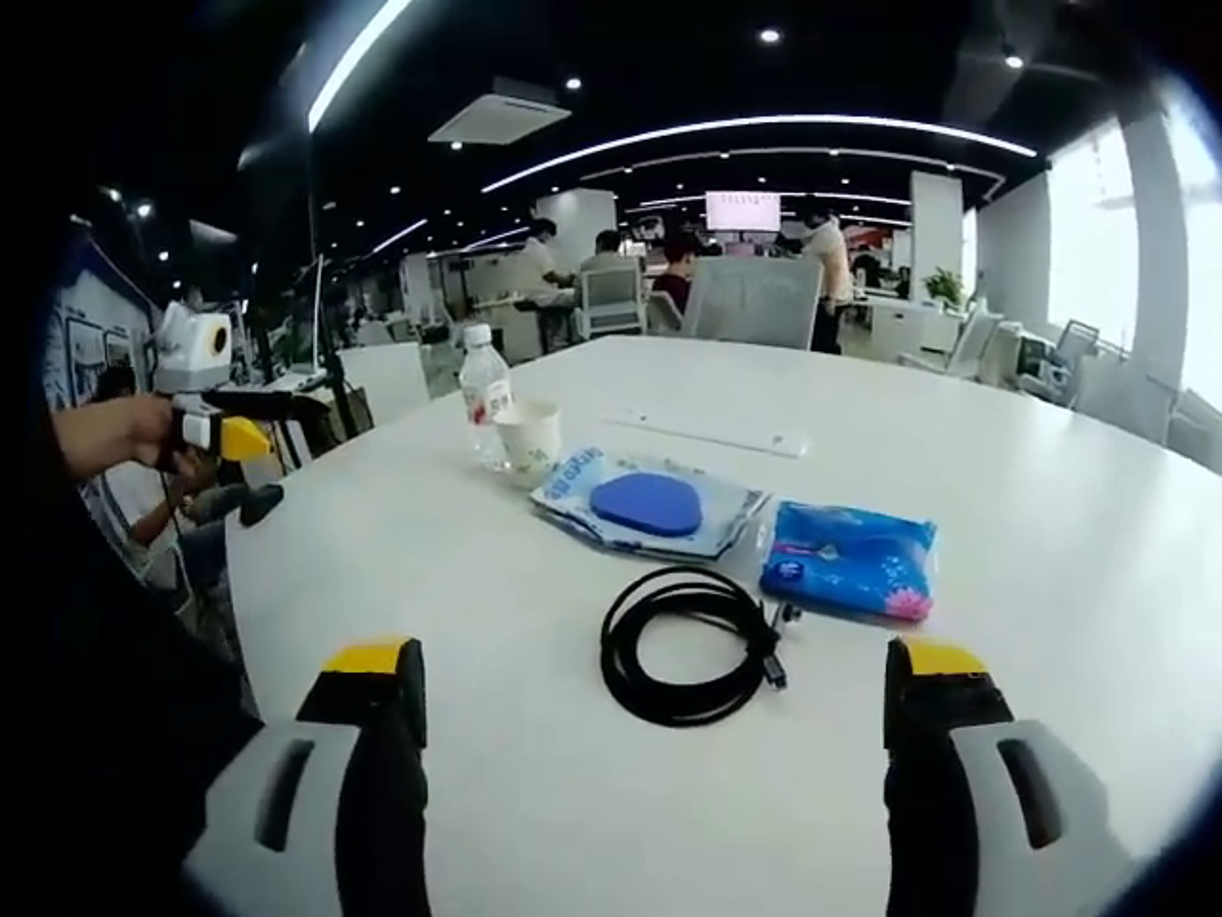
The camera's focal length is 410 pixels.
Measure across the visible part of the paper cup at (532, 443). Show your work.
Physical size ≈ 6.0 cm
Edge pixels: (504, 446), (559, 442)
Apparent size = √((559 - 504)² + (446 - 442)²) = 55 px
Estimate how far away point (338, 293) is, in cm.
391.1
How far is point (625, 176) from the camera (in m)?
4.83
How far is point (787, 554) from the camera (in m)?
0.29
